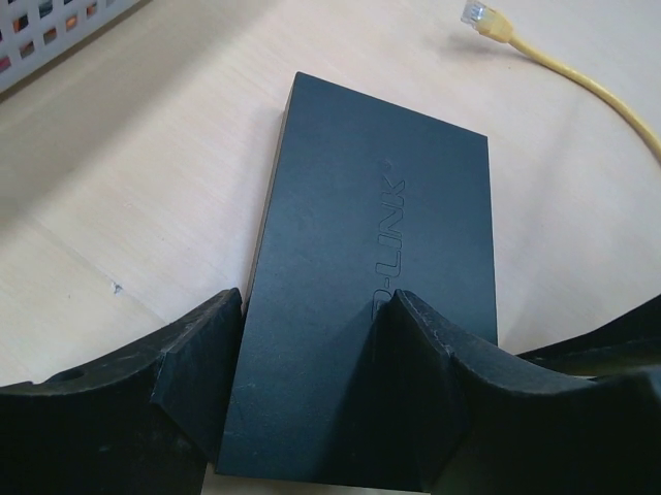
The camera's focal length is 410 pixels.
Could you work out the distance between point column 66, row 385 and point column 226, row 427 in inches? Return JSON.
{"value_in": 2.4}
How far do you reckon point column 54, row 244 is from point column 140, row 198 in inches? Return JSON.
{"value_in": 1.4}
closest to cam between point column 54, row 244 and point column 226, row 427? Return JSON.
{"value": "point column 226, row 427"}
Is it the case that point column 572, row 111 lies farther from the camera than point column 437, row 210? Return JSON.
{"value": true}
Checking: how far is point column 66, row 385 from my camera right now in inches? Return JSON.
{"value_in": 2.6}
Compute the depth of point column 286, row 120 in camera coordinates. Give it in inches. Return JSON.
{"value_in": 6.5}
